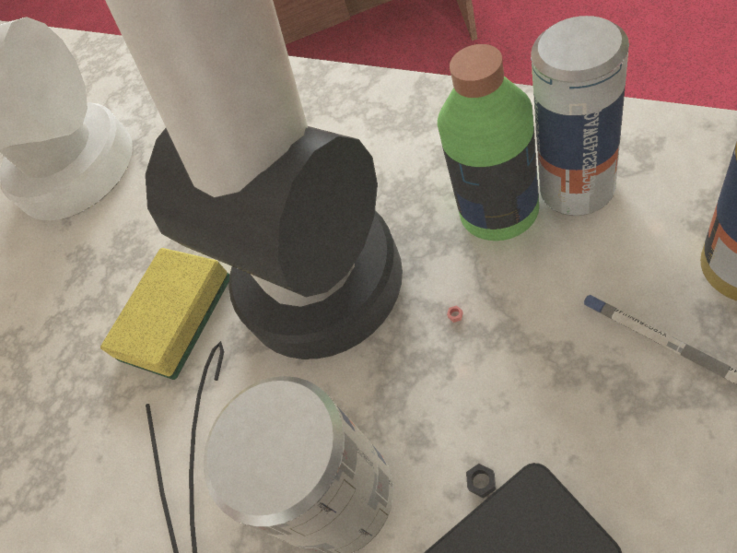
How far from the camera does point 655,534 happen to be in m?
0.337

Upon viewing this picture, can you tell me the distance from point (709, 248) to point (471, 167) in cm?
15.4

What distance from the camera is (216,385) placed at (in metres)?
0.460

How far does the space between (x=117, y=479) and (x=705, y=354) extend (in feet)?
1.301

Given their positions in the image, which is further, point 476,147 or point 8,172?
point 8,172

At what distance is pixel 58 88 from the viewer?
0.545 m

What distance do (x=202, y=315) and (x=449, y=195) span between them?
21.4 cm

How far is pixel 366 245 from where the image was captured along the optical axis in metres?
0.445

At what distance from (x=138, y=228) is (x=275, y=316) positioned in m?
0.210

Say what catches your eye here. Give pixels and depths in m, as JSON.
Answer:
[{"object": "sponge", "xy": [167, 312], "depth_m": 0.474}, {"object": "nut", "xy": [476, 471], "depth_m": 0.372}, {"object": "can", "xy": [297, 468], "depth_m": 0.294}]

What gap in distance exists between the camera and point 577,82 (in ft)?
1.131

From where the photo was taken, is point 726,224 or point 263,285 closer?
point 726,224

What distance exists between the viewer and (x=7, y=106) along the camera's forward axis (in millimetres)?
502

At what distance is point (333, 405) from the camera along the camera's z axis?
1.015ft

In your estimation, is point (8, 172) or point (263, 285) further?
point (8, 172)

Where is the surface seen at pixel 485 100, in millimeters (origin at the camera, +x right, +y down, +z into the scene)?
(68, -103, 365)

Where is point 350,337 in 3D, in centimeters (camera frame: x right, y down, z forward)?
(-1.2, 4.2, 43.0)

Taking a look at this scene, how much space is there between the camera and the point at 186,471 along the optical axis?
0.431m
